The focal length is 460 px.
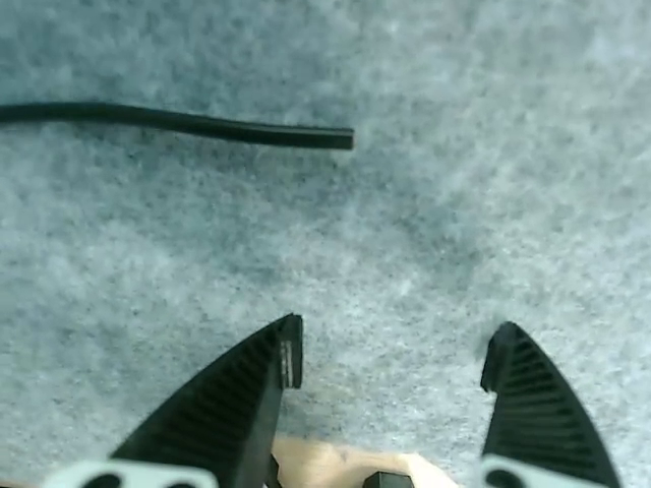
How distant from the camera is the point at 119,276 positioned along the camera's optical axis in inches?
5.07

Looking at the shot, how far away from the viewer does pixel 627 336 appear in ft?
0.438

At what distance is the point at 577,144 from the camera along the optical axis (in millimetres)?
107

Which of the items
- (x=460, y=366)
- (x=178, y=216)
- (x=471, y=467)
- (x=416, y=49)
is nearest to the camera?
(x=416, y=49)

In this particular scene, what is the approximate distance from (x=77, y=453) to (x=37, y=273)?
0.078 meters

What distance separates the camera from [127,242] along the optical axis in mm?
123

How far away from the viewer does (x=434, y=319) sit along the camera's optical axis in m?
0.132

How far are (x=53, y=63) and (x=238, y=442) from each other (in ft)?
0.297

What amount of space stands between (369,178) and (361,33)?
32 mm

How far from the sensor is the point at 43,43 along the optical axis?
0.328 ft

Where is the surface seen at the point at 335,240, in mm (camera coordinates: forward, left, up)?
(121, 0, 1)

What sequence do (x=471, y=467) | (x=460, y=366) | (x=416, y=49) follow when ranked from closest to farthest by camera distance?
(x=416, y=49) → (x=460, y=366) → (x=471, y=467)

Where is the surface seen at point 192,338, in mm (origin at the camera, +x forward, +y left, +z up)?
(139, 44, -28)

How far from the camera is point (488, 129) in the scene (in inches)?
4.16

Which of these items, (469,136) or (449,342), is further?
(449,342)

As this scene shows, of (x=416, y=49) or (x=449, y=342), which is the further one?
(x=449, y=342)

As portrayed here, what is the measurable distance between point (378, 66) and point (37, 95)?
0.078 metres

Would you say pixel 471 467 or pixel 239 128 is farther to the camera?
pixel 471 467

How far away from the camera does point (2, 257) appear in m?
0.128

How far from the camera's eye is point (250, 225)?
12.0 centimetres

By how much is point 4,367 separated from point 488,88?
0.541ft

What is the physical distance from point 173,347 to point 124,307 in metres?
0.019

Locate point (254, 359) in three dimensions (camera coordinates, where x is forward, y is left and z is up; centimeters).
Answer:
(10.7, 1.9, -2.7)
